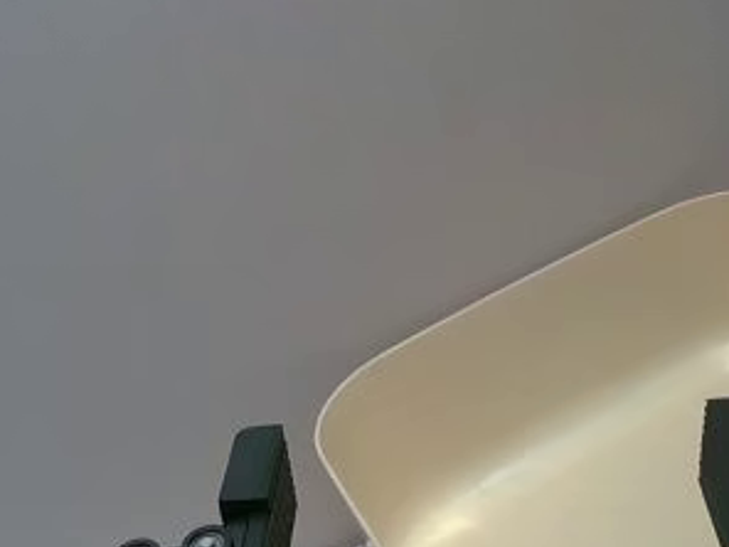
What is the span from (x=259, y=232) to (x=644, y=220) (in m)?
0.174

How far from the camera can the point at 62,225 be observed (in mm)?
353

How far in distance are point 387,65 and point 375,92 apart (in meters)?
0.012

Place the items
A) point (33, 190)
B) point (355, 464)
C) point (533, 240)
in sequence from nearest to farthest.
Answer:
point (33, 190)
point (355, 464)
point (533, 240)

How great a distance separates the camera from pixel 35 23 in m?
0.331

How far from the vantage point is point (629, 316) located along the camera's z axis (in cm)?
43.5

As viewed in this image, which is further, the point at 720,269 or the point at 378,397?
the point at 720,269

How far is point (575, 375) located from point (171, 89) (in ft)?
0.698

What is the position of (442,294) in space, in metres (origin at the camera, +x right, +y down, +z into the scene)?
(0.034, 0.009, 0.423)

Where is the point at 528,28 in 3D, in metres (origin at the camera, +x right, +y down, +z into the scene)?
(0.069, -0.103, 0.403)

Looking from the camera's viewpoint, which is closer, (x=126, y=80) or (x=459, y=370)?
(x=126, y=80)

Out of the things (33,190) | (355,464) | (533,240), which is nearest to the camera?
(33,190)

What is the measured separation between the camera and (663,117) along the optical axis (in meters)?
0.444

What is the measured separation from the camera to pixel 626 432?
0.420 metres

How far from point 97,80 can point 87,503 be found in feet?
0.534

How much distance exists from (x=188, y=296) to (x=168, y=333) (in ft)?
0.053

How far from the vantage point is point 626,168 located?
444mm

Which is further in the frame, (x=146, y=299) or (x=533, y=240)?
(x=533, y=240)

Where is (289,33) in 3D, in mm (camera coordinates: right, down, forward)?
(-27, -90, 364)

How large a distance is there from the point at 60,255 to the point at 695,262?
0.275 meters

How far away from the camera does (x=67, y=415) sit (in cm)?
37.3

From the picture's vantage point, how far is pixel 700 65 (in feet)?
1.456

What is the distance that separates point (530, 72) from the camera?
40.9cm
